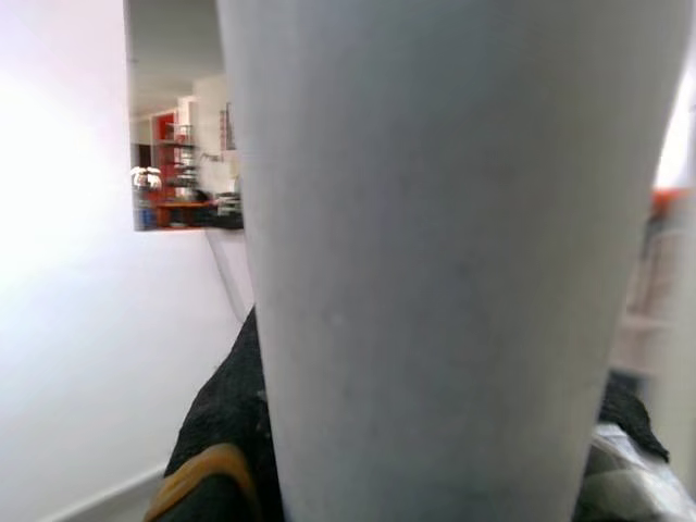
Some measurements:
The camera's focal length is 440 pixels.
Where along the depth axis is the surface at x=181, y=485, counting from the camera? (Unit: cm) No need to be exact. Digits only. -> 6
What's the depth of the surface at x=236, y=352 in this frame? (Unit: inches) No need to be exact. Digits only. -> 3
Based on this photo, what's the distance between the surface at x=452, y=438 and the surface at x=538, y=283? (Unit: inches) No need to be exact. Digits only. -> 1
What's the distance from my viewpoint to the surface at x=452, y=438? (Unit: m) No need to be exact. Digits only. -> 0.06
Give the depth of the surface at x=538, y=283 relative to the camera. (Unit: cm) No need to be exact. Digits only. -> 5
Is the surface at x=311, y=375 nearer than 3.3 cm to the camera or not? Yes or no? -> no
